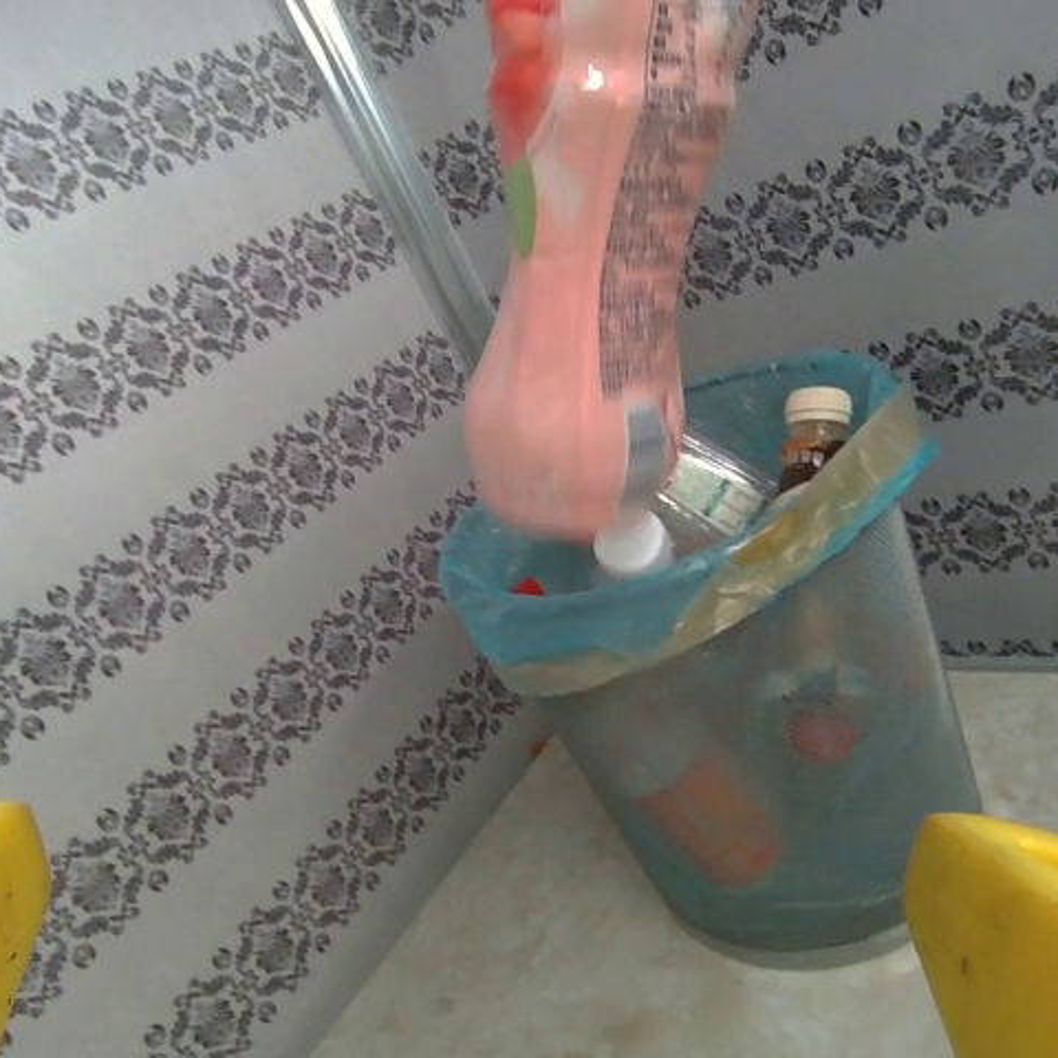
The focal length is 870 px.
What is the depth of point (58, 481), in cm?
55.5
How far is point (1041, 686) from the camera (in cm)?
58.7
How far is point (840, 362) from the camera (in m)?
0.48
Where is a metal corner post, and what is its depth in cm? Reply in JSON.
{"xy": [382, 144], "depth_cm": 73.1}
